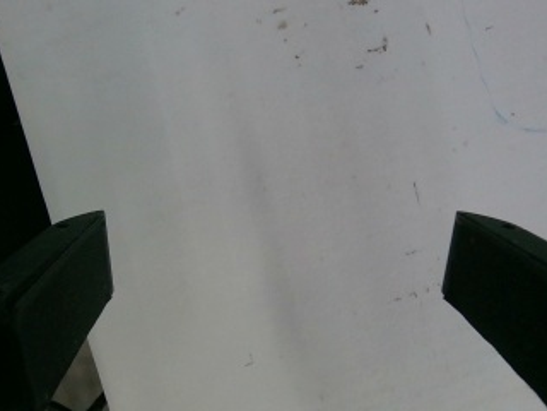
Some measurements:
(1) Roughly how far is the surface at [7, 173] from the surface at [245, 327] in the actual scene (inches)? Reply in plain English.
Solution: Measured in 3D, the distance from the surface at [7, 173] to the surface at [245, 327] is 10.8 inches.
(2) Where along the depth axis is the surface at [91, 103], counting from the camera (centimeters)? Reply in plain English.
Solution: The estimated depth of the surface at [91, 103] from the camera is 23.5 centimeters.
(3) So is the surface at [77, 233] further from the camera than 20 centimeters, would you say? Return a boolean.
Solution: false
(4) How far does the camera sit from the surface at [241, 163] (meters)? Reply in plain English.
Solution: From the lens, the surface at [241, 163] is about 0.242 meters away.
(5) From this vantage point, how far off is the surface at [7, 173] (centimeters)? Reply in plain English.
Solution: The surface at [7, 173] sits 33.2 centimeters from the camera.
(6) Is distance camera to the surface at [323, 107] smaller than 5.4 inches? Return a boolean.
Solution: false
